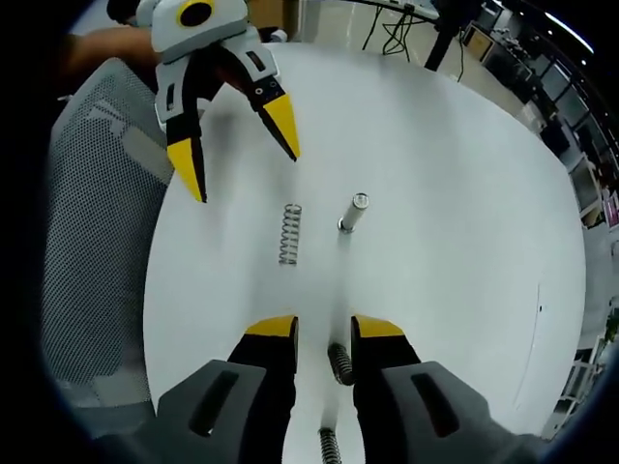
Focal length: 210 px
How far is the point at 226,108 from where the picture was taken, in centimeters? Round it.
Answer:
23 centimeters
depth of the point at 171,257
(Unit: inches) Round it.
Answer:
7 inches
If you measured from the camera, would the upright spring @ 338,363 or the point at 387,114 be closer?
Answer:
The upright spring @ 338,363
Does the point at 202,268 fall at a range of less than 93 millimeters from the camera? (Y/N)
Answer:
N
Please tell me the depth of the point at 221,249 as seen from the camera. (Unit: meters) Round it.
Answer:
0.17 meters
